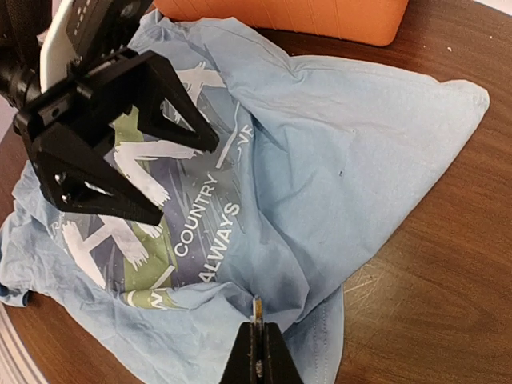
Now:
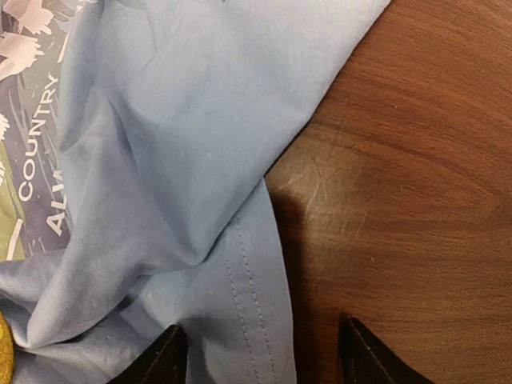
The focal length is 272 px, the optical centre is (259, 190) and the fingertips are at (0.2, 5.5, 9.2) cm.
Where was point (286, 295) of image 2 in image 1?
[341, 344]
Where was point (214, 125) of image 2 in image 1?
[323, 250]
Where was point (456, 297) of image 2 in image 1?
[438, 369]
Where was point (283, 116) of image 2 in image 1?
[360, 253]
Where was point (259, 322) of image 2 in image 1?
[324, 356]
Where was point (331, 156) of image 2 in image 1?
[381, 277]
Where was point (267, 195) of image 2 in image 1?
[342, 293]
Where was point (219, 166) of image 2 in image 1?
[322, 274]
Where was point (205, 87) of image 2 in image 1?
[321, 227]
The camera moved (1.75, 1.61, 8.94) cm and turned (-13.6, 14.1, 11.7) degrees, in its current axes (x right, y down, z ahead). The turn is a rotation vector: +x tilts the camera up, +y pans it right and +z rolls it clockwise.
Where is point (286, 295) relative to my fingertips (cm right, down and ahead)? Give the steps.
In image 1: (341, 344)
Lens distortion: too large to triangulate
Estimated depth ≈ 9.0 cm
Right of the camera ≈ 0.9 cm
Down from the camera ≈ 3.7 cm
From the fingertips = (right, down, depth) - fingertips = (0.9, 3.7, 9.0) - (0.2, 5.5, 9.2) = (0.7, -1.8, -0.2) cm
Between the fingers? maybe
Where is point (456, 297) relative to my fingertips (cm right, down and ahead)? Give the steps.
In image 1: (438, 369)
Lens distortion: too large to triangulate
Estimated depth ≈ 9.1 cm
Right of the camera ≈ 8.6 cm
Down from the camera ≈ 4.7 cm
From the fingertips = (right, down, depth) - fingertips = (8.6, 4.7, 9.1) - (0.2, 5.5, 9.2) = (8.4, -0.8, -0.1) cm
Between the fingers? no
